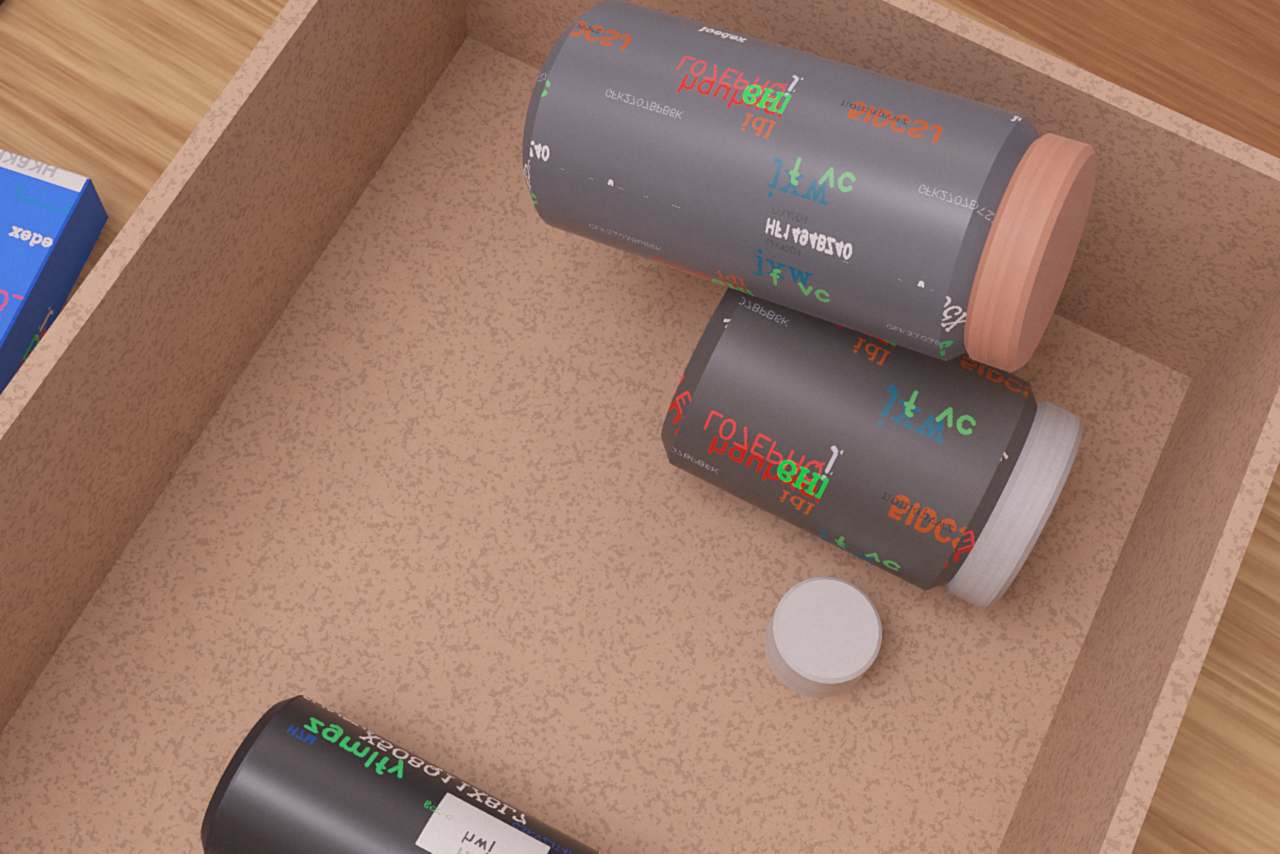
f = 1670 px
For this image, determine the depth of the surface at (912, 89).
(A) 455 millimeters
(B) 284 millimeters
A
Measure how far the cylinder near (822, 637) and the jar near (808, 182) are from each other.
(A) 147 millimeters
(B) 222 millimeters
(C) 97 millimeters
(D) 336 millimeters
A
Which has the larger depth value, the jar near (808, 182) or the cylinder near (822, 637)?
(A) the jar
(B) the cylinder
B
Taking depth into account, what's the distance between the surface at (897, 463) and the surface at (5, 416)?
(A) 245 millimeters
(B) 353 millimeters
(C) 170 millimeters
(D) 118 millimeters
A
